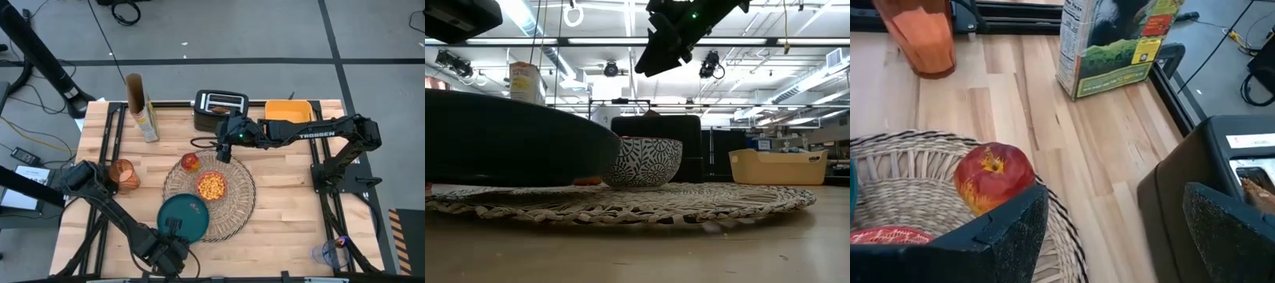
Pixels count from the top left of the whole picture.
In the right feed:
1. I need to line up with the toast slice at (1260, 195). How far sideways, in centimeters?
Right by 11.3 centimeters
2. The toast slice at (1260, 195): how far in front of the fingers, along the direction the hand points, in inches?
2.8 inches
